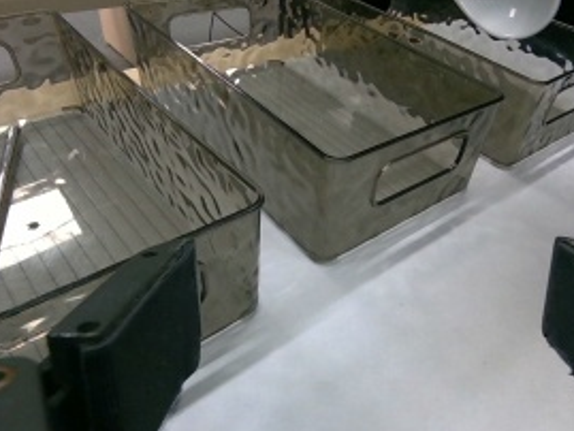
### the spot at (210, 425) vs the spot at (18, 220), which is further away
the spot at (18, 220)

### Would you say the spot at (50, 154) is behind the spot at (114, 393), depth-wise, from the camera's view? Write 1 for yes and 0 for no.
1

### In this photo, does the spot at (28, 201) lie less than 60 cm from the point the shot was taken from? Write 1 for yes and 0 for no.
1

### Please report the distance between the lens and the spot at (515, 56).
approximately 47.3 cm

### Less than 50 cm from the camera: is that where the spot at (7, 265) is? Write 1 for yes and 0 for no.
1

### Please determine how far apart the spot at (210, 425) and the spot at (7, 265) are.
approximately 15.1 cm

